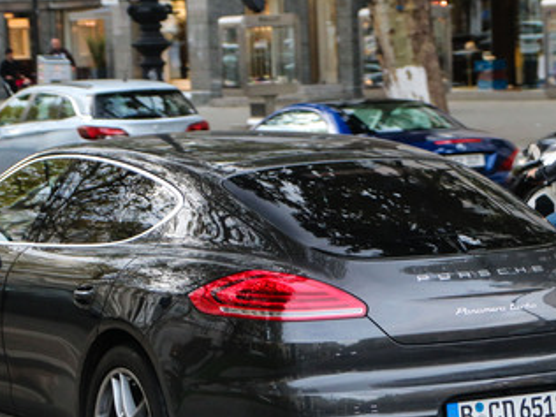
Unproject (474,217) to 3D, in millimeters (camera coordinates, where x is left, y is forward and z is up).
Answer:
(-717, 5971, -32)

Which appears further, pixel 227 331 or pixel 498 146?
pixel 498 146

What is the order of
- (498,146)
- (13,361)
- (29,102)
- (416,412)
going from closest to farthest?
1. (416,412)
2. (13,361)
3. (498,146)
4. (29,102)

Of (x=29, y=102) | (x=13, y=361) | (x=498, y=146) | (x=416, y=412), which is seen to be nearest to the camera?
(x=416, y=412)

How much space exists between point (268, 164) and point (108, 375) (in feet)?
3.22

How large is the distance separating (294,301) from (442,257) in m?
0.60

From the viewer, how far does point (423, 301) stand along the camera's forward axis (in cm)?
538

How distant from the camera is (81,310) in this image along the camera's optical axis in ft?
19.6

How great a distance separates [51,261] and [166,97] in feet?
44.6

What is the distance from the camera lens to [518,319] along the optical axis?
215 inches

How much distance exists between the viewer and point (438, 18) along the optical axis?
31.3 meters

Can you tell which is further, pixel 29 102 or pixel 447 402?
pixel 29 102

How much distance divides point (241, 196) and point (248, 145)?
718mm

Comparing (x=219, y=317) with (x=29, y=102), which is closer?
(x=219, y=317)

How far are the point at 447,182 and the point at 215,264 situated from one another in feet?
3.74

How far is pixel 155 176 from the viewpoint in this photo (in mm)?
6236

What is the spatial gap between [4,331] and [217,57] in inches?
1432

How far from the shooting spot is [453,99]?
36.9m

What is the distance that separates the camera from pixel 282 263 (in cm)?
545

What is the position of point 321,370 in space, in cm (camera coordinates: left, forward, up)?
(-14, 521, -52)

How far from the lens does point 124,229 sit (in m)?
6.14

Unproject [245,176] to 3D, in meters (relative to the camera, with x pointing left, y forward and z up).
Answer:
(0.12, 5.97, 0.12)

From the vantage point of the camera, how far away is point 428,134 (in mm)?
16400
